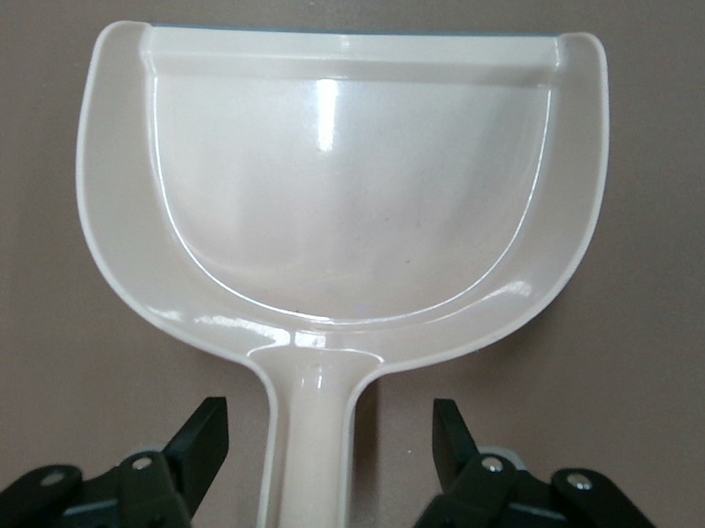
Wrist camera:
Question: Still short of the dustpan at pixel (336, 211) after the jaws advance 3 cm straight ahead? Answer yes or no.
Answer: yes

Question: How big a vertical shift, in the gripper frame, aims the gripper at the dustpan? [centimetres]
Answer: up 8.6 cm

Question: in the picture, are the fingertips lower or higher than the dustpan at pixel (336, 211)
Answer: lower

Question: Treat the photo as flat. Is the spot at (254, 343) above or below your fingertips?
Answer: above

